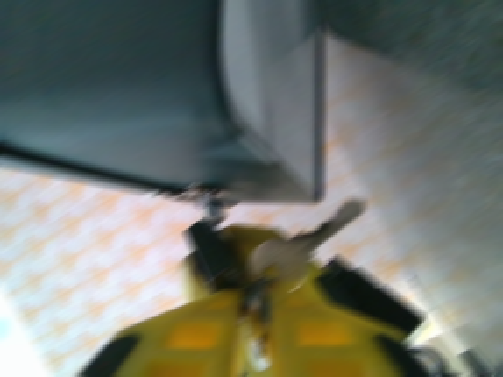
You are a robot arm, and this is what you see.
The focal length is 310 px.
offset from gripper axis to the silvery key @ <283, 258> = 0.4 inches to the right / 0.1 inches up
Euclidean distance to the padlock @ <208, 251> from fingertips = 1.0 inches
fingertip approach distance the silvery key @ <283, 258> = 0.7 inches
